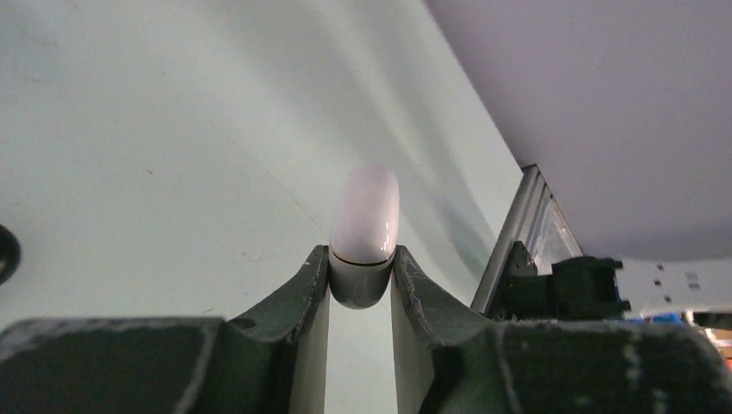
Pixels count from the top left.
Question: What depth would a depth sensor at the camera report for the wall at 605,103 in centimetres? No need to be exact. Number only.
Answer: 61

Question: Tell me the distance from the viewpoint to the charging case at 365,226. Report lengths in centimetres. No need to be exact. Number only.
Answer: 12

Question: Quick one: the spot at pixel 161,154 or the spot at pixel 311,238, which is farther out from the camera?
Answer: spot at pixel 311,238

